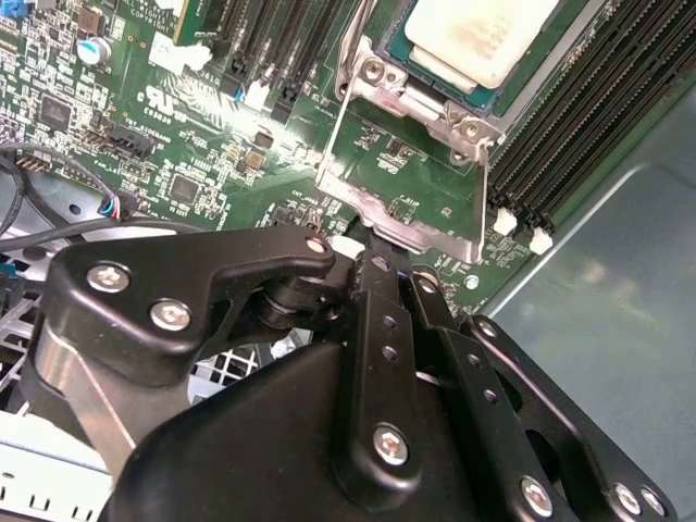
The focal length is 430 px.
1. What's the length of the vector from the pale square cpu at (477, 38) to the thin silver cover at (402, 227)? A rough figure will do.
Roughly 73 millimeters in a straight line.
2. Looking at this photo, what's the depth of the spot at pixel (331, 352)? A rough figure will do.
I'd estimate 84 millimeters.
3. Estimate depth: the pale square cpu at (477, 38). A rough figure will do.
I'd estimate 153 millimeters.
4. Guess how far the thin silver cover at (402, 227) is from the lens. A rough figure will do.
Depth: 157 millimeters.
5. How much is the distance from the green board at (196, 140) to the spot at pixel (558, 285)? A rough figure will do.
It's about 172 millimeters.
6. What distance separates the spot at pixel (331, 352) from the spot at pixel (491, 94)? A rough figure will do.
128 millimeters or so.
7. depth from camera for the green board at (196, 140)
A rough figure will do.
Depth: 184 millimeters.
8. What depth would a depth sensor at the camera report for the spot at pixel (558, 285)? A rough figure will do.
About 194 millimeters from the camera.
